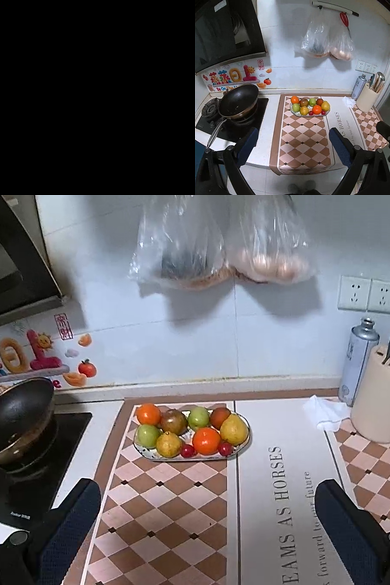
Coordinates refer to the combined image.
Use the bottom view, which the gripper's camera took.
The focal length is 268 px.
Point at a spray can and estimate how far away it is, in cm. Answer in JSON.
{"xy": [357, 363], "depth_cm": 59.7}
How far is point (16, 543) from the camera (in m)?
0.063
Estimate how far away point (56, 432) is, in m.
0.631
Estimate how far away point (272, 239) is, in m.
0.416
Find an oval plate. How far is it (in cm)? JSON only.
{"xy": [227, 457], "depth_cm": 57.1}
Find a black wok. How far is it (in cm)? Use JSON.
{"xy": [12, 419], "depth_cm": 65.2}
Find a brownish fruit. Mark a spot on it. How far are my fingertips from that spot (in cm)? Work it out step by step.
Where the fingertips would meet: pixel (209, 478), depth ≈ 12.9 cm
Brownish fruit: pixel (174, 421), depth ≈ 62.1 cm
Ahead = object depth − fingertip depth = 62.1 − 12.9 = 49.2 cm
Right of the fingertips ≈ -7.7 cm
Down from the fingertips ≈ 0.2 cm
Total distance = √(ahead² + right² + down²) = √(49.2² + (-7.7)² + 0.2²) = 49.8 cm
